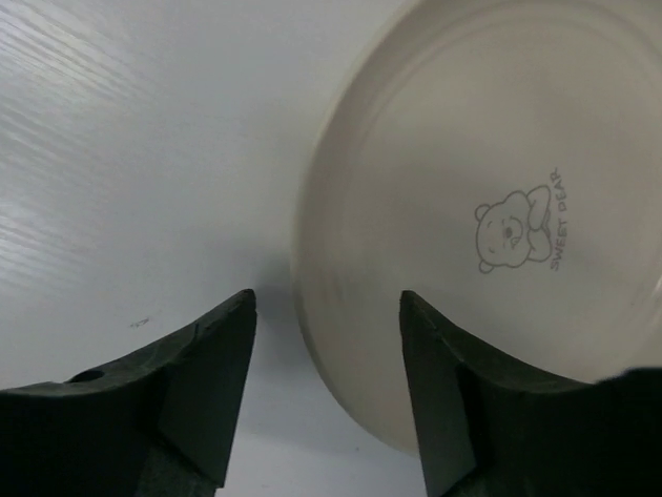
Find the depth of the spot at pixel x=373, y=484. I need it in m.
Roughly 0.19 m.
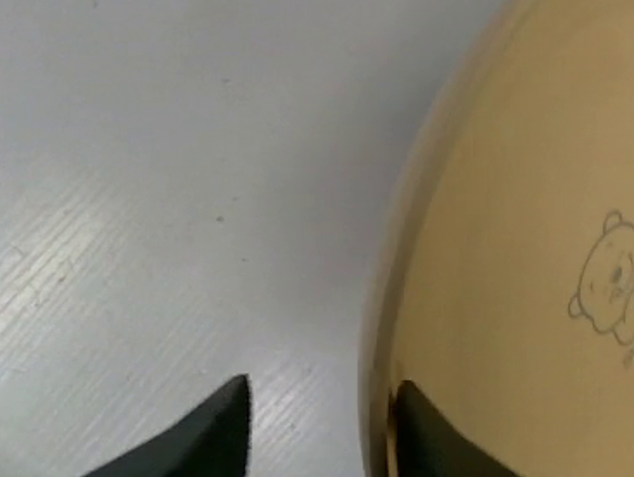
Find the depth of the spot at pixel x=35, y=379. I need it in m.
Roughly 0.31 m.
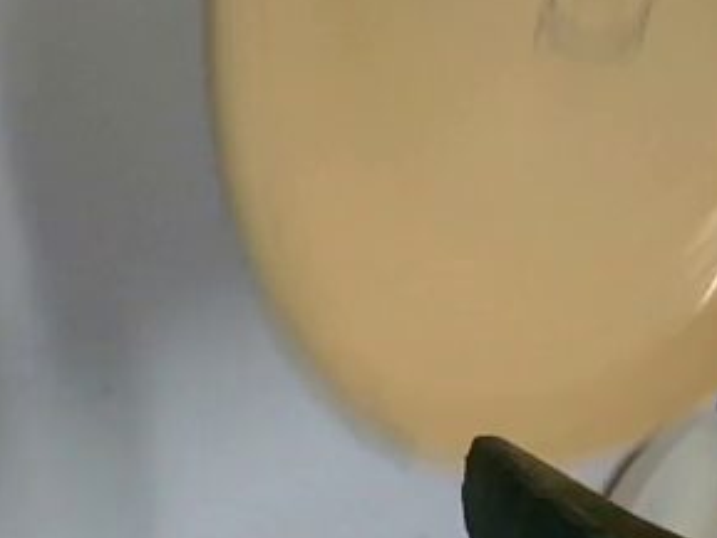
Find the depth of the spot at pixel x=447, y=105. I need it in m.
Roughly 0.18 m.
